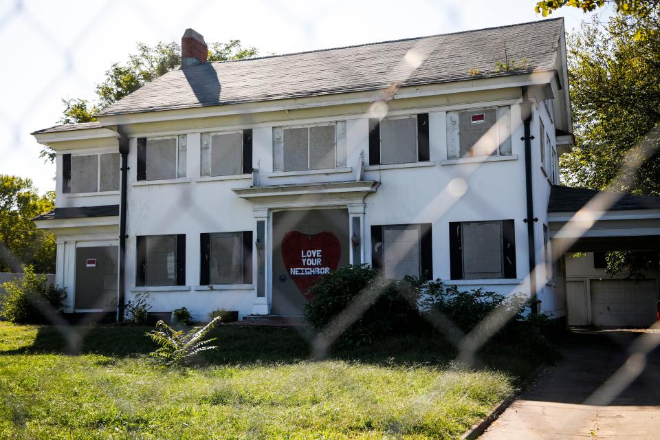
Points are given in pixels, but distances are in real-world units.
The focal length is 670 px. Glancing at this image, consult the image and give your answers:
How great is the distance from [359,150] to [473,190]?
2.78m

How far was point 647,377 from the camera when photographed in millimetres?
10039

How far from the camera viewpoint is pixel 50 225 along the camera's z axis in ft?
59.0

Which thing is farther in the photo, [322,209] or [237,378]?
[322,209]

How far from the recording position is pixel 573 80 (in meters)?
25.0

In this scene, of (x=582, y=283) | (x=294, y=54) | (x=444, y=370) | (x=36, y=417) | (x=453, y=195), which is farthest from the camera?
(x=582, y=283)

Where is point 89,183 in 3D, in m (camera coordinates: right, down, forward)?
(-6.65, -1.00, 18.42)

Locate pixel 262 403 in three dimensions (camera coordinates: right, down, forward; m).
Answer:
(-0.67, 1.84, 6.68)

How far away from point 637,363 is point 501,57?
753cm

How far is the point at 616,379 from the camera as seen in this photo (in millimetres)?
9906

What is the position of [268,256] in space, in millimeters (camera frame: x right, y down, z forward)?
(-1471, 863, 15906)

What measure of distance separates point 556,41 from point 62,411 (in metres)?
13.8

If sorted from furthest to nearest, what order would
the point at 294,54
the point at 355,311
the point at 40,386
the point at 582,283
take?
the point at 582,283
the point at 294,54
the point at 355,311
the point at 40,386

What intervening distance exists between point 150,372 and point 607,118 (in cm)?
2051

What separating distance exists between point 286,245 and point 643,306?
2002 cm

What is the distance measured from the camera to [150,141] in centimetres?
1712

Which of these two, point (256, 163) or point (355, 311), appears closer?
point (355, 311)

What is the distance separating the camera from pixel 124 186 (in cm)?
1709

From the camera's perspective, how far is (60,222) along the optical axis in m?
17.9

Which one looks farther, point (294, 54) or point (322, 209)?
point (294, 54)

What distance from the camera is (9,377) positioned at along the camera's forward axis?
802 cm

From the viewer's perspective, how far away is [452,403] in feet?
21.9

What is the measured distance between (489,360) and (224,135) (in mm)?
9373
